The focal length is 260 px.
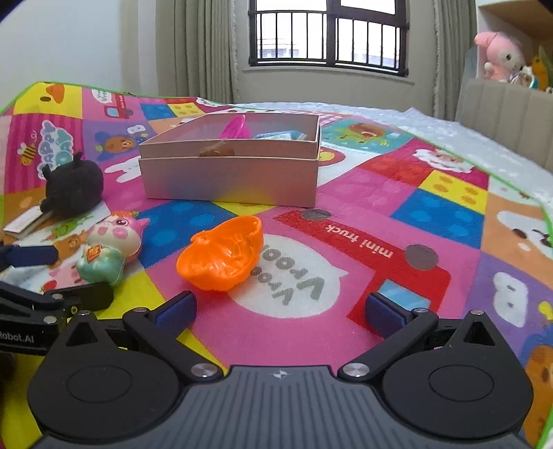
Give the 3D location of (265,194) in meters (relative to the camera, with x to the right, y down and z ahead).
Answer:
(-0.014, -0.039, 0.243)

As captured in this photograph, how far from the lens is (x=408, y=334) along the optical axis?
0.070 metres

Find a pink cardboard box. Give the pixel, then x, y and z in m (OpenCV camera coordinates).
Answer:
(227,182), at (-0.051, -0.051, 0.243)

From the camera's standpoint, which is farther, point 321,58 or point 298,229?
point 321,58

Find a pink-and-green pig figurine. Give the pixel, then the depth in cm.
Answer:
(106, 249), 14.7 cm

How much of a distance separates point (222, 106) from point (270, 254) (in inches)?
29.66

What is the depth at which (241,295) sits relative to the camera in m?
0.152

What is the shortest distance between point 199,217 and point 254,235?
0.330ft

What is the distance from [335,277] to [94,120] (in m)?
0.637

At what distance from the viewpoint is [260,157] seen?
0.225m

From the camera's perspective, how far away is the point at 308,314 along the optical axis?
0.458ft

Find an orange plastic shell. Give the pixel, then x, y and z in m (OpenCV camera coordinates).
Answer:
[221,259], at (-0.034, 0.014, 0.146)

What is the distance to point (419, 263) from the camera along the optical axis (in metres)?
0.170

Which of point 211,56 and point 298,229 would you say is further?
point 211,56

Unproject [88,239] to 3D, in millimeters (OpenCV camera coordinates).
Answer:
(-141, 3, 152)

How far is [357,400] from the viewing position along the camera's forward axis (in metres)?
0.046

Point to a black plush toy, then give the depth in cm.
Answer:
[74, 188], 22.4 cm

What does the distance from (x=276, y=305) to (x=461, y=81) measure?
7.333 feet

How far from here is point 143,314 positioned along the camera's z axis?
8.3cm

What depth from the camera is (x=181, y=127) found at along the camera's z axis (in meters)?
0.315

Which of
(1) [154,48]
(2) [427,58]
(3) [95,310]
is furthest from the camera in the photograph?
(2) [427,58]
